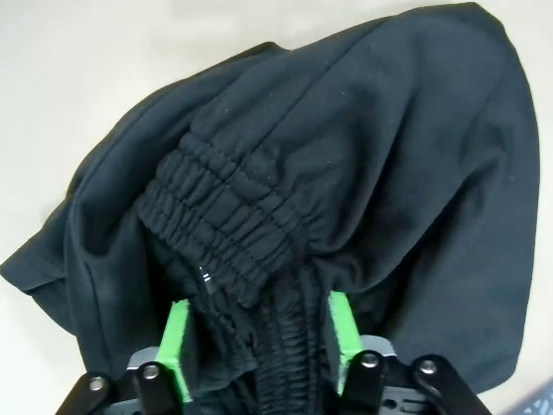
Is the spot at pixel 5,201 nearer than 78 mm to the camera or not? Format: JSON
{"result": false}
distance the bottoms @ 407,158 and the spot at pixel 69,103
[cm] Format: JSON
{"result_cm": 14.1}
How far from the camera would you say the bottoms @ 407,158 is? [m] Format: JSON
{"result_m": 0.123}
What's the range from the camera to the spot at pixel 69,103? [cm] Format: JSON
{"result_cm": 13.6}
